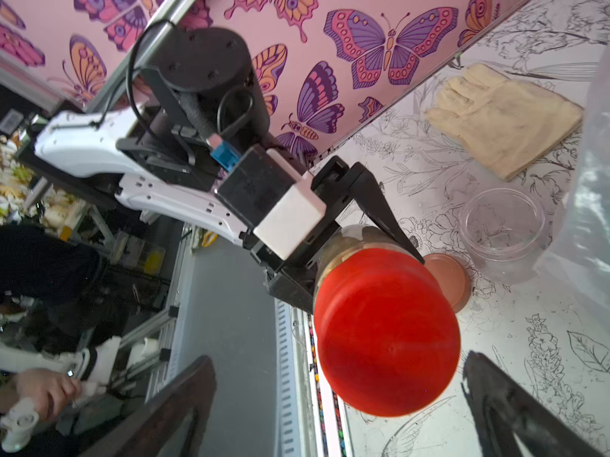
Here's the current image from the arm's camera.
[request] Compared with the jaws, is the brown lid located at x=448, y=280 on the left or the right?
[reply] Right
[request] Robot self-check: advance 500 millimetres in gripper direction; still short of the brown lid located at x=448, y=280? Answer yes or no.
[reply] No
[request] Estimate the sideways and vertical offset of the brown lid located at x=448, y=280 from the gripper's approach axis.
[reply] Right: 152 millimetres, then down: 138 millimetres
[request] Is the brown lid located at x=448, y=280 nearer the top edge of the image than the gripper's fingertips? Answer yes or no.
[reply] Yes
